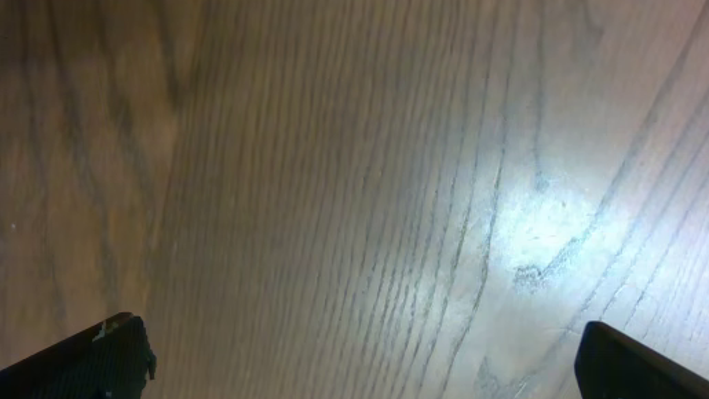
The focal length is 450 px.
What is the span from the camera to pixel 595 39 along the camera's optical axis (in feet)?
0.69

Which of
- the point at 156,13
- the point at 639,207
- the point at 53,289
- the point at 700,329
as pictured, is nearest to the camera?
the point at 156,13

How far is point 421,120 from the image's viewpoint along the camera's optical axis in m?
0.21

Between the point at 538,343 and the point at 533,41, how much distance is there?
0.534 feet

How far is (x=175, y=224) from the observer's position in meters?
0.21

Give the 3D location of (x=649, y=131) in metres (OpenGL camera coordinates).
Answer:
(0.151, 0.035, -0.226)

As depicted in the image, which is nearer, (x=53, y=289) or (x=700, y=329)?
(x=53, y=289)

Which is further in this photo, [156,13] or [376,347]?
[376,347]

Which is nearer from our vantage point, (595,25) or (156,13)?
(156,13)

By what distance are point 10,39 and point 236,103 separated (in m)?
0.09

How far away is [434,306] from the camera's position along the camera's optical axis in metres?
0.24

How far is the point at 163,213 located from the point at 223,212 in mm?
27

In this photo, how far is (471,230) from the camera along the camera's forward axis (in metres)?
0.23

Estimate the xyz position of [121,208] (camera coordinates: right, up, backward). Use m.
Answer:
(-0.105, -0.004, -0.201)

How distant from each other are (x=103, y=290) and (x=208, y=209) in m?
0.06

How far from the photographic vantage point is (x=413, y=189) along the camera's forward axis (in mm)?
217

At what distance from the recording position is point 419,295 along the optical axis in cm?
23.3

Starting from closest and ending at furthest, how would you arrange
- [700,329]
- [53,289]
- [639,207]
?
[53,289] → [639,207] → [700,329]

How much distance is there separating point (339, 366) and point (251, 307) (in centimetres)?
5.8

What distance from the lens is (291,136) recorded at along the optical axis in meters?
0.20

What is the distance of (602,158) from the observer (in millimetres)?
226

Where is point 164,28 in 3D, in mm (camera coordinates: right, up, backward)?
(-79, 71, -183)

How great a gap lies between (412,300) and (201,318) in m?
0.11
